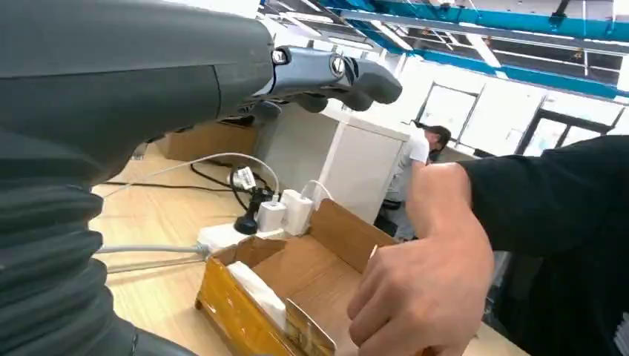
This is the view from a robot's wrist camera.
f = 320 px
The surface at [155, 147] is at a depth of 80.1 centimeters.
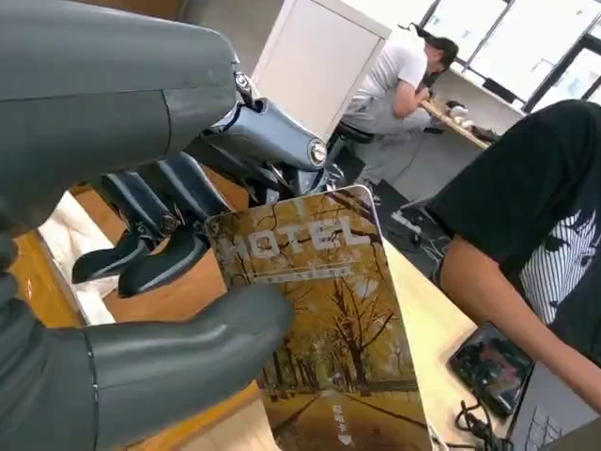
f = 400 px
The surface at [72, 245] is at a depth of 24.1 centimeters.
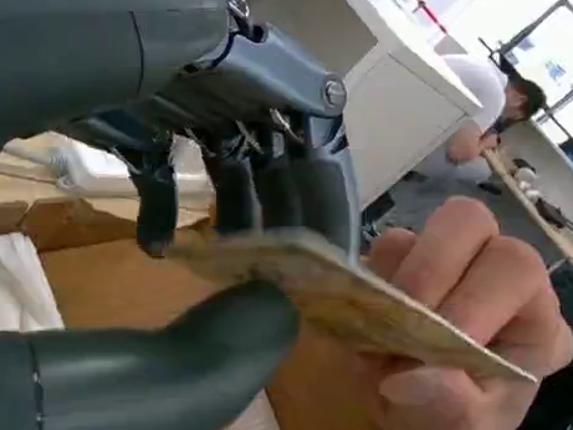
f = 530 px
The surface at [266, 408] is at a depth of 32.7 centimeters.
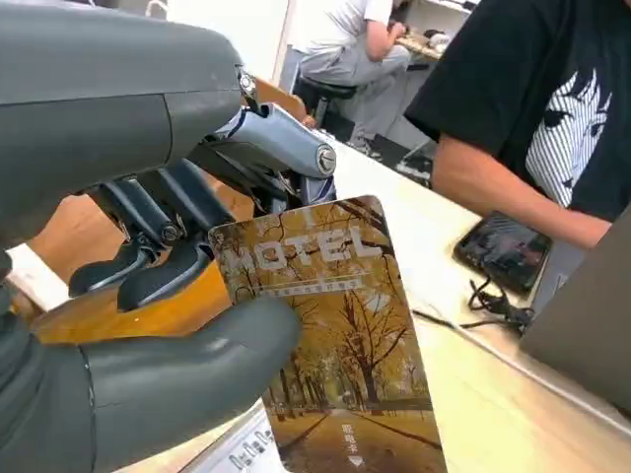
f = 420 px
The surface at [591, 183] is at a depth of 58.7 centimeters.
